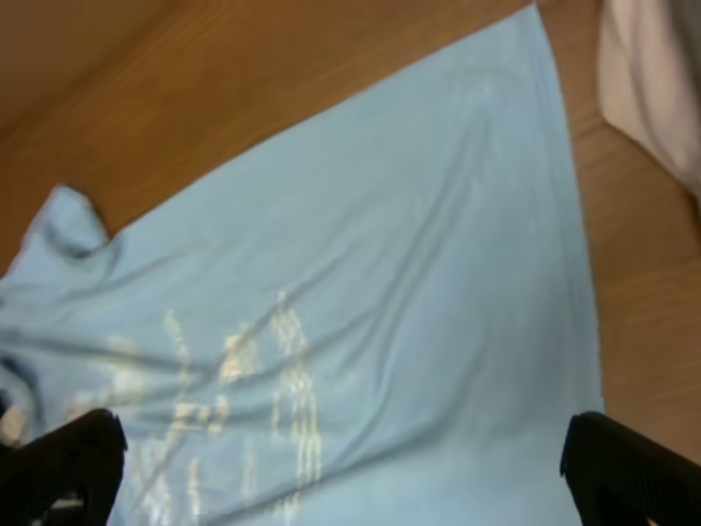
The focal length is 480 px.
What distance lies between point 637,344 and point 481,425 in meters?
0.128

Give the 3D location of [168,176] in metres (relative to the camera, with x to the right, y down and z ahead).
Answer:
(-0.177, -0.085, 0.457)

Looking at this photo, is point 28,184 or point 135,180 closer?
point 135,180

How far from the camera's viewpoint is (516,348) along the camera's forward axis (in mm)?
360

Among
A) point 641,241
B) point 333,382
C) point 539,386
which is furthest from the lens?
point 333,382

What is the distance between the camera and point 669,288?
0.324 metres

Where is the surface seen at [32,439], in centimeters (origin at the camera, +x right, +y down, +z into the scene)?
(-36.6, 20.3, 53.7)

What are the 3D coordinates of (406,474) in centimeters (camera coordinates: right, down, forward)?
(4.7, 17.6, 39.6)

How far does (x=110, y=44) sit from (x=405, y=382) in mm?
429

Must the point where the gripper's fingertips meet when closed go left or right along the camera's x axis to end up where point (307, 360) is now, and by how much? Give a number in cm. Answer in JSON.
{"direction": "left", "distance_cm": 3.6}

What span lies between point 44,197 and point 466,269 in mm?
457

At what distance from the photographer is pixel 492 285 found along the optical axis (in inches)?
14.28

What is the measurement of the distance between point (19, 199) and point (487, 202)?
50.6cm

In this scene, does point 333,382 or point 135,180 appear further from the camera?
point 135,180

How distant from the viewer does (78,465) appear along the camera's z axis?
0.079 m

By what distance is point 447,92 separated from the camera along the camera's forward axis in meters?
0.365

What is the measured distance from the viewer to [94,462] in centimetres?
8.4

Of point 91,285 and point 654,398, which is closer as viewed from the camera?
point 654,398

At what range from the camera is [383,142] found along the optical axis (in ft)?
1.260

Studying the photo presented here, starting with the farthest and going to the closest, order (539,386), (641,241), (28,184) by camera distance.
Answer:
(28,184), (539,386), (641,241)

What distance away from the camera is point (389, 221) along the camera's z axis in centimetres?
38.7

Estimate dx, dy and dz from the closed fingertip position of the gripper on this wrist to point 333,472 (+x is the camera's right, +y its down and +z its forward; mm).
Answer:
(-13, 151, 323)

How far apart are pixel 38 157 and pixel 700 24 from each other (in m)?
0.587

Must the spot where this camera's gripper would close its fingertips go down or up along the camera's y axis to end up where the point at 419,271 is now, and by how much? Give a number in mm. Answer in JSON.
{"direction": "up", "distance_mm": 28}

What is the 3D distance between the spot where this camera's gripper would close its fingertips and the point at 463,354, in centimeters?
29.6

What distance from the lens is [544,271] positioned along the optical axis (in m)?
0.350

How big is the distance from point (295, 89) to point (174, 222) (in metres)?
0.173
